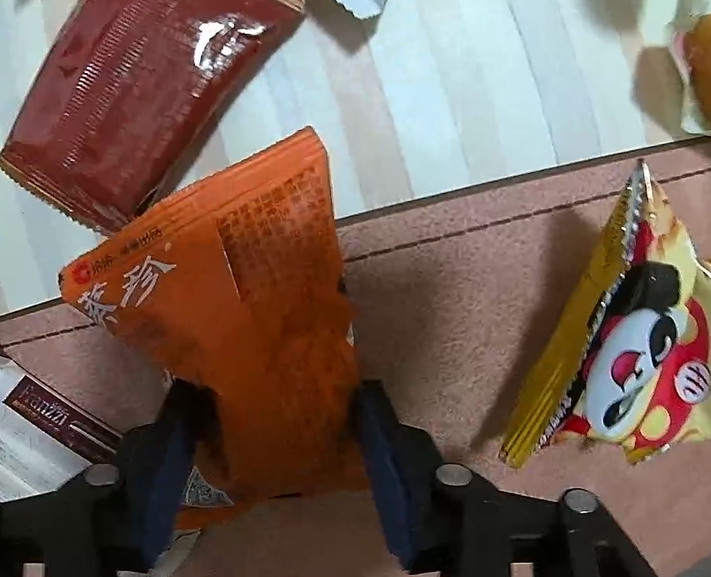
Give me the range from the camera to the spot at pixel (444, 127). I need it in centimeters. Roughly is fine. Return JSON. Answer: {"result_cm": 16}
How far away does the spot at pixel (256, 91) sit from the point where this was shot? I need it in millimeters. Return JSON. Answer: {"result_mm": 153}
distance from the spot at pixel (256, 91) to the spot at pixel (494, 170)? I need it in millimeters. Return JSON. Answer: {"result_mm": 98}
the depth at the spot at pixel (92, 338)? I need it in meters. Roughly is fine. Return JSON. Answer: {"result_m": 0.16}
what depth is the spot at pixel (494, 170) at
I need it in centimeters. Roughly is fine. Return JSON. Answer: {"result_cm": 17}
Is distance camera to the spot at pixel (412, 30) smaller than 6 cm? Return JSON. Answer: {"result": false}
